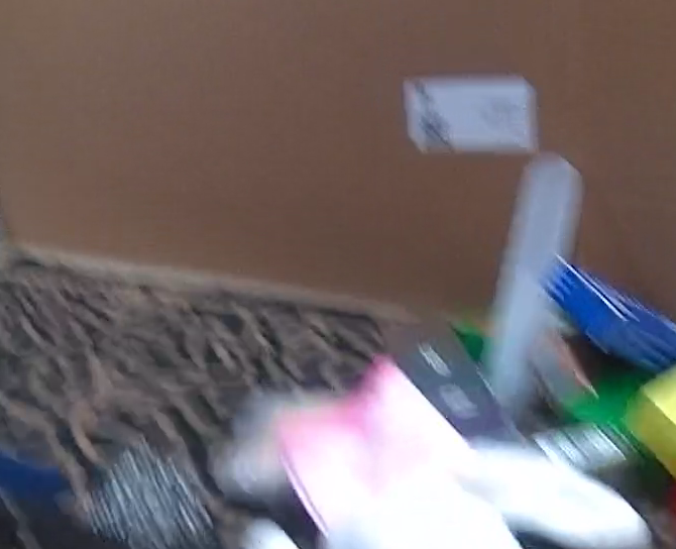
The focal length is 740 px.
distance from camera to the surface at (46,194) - 71.7cm
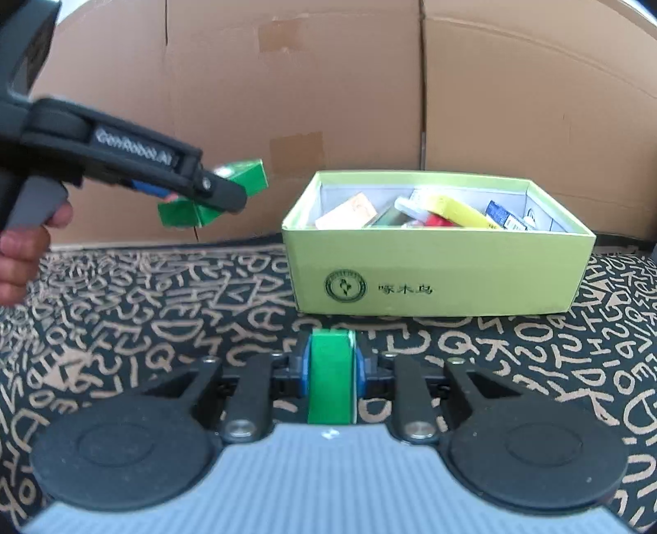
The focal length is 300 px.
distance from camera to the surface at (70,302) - 33.4cm
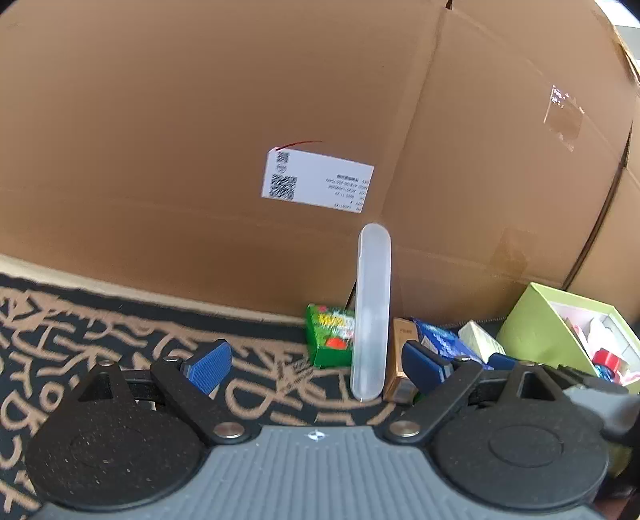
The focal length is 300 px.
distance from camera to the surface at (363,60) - 16.6cm
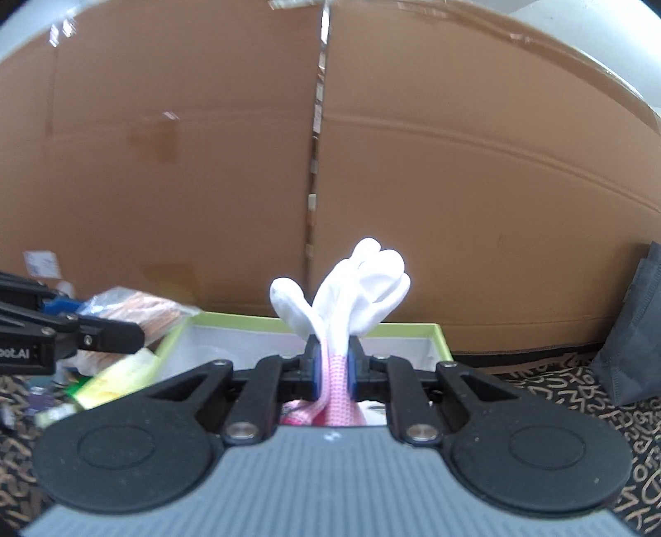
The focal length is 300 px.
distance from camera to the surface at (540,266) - 32.0cm
